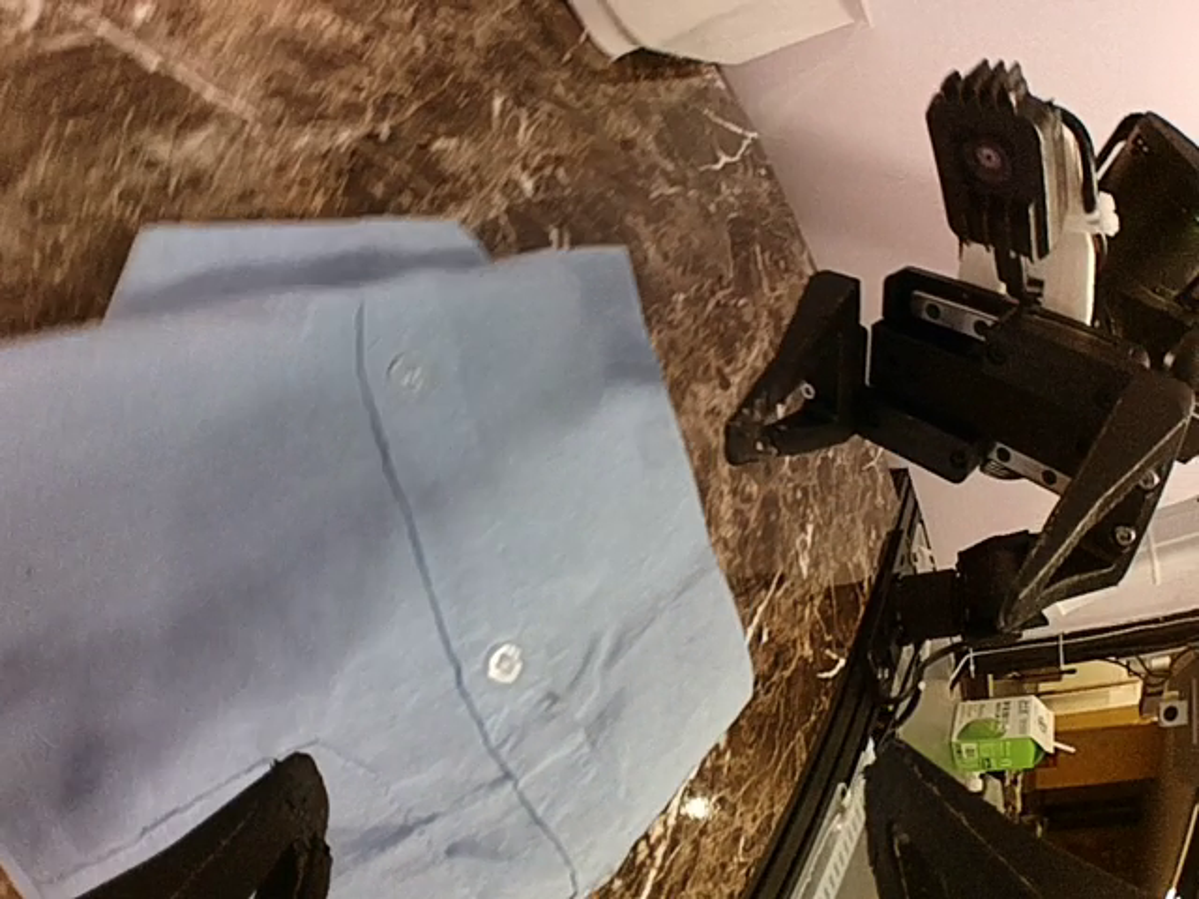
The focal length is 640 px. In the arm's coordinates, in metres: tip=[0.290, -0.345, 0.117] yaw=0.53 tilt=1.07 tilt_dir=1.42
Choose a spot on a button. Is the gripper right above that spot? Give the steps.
Button: at (506, 663)
Where the gripper would land: (367, 744)
Gap right in the image ≈ 0.043 m
Gap up in the image ≈ 0.021 m
Image right, in the arm's axes = (cos(yaw), sin(yaw)) = (cos(0.53), sin(0.53)) = (0.863, 0.506)
Image up, in the arm's axes = (-sin(yaw), cos(yaw)) = (-0.506, 0.863)
Move = gap right × image right + gap up × image up = 0.043 × (0.863, 0.506) + 0.021 × (-0.506, 0.863) = (0.026, 0.040) m
Target = tip + move = (0.290, -0.345) + (0.026, 0.040) = (0.316, -0.305) m
Distance to move = √(0.026² + 0.040²) = 0.048 m
Lined up (within 0.02 m)? 0.048 ≥ 0.02, so no
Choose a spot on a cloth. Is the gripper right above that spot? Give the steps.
Cloth: at (351, 504)
Where the gripper would land: (367, 744)
Gap right in the image ≈ -0.007 m
Gap up in the image ≈ 0.060 m
Image right, in the arm's axes = (cos(yaw), sin(yaw)) = (cos(0.53), sin(0.53)) = (0.863, 0.506)
Image up, in the arm's axes = (-sin(yaw), cos(yaw)) = (-0.506, 0.863)
Move = gap right × image right + gap up × image up = -0.007 × (0.863, 0.506) + 0.060 × (-0.506, 0.863) = (-0.036, 0.048) m
Target = tip + move = (0.290, -0.345) + (-0.036, 0.048) = (0.254, -0.297) m
Distance to move = √((-0.036)² + 0.048²) = 0.060 m
Lined up (within 0.02 m)? 0.060 ≥ 0.02, so no
